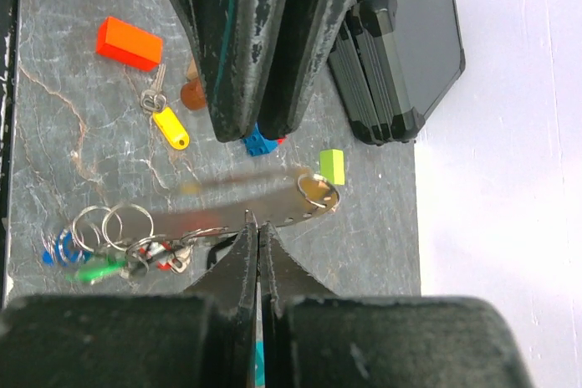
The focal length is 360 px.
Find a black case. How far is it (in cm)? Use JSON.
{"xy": [404, 62], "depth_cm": 51.0}
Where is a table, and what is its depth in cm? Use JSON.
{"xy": [53, 154], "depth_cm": 28.9}
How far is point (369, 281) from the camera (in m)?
0.60
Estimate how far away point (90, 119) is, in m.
0.31
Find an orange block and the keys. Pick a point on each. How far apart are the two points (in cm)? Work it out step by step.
Orange block: pixel (128, 43), depth ≈ 31.5 cm
Keys: pixel (136, 258), depth ≈ 32.5 cm
Offset in the image plane ≈ 19.0 cm
Depth offset = 32.5 - 31.5 = 1.0 cm
Straight-line distance = √(offset in the image plane² + depth offset²) = √(19.0² + 1.0²) = 19.0 cm
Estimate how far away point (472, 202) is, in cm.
70.3
